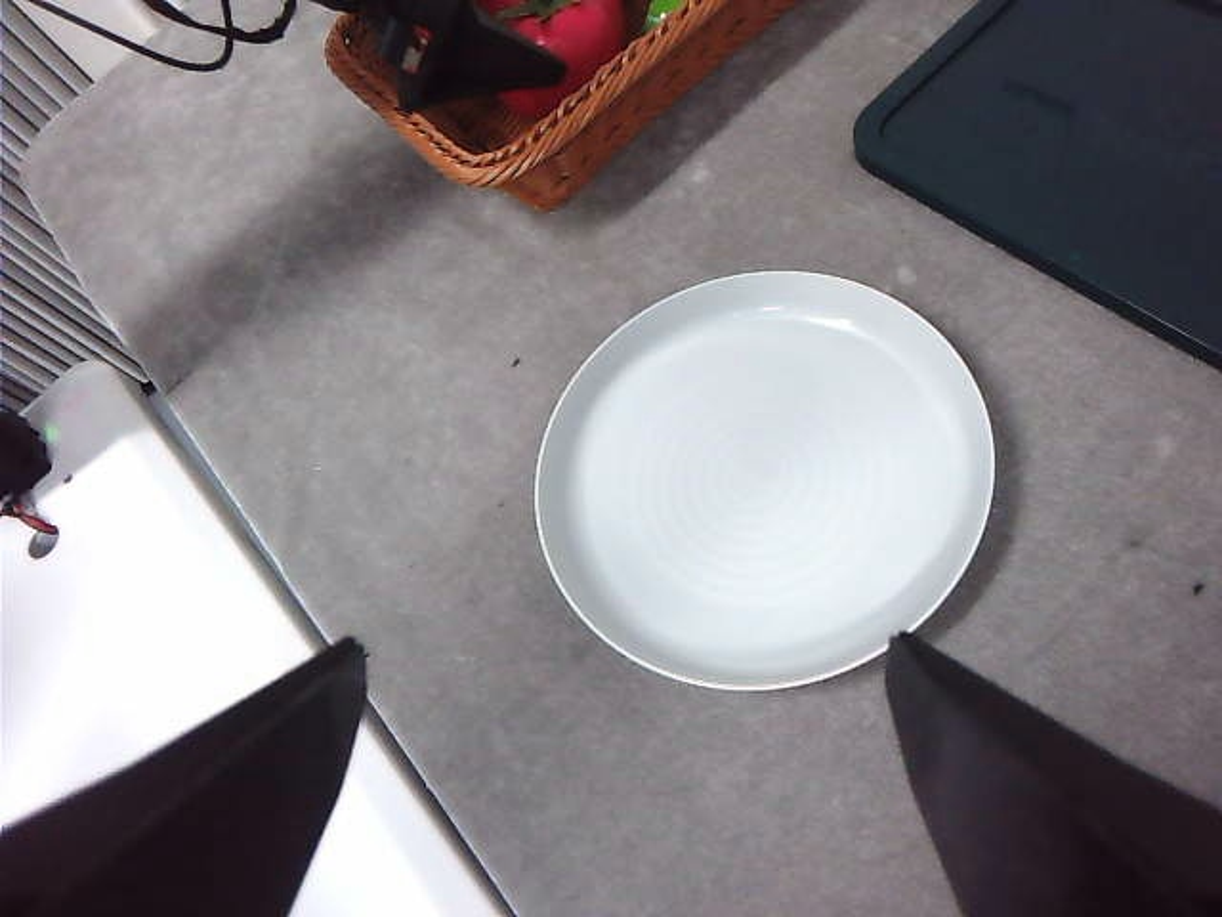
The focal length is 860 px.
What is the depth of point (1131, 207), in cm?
36.1
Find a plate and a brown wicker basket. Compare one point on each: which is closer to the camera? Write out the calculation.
Plate: pixel (766, 469), depth ~ 36.1 cm
Brown wicker basket: pixel (566, 153), depth ~ 42.9 cm
Comparison: 36.1 < 42.9
Closer: plate
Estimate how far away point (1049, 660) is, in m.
0.303
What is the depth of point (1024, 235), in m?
0.369
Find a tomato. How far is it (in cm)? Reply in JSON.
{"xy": [579, 29], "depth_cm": 43.4}
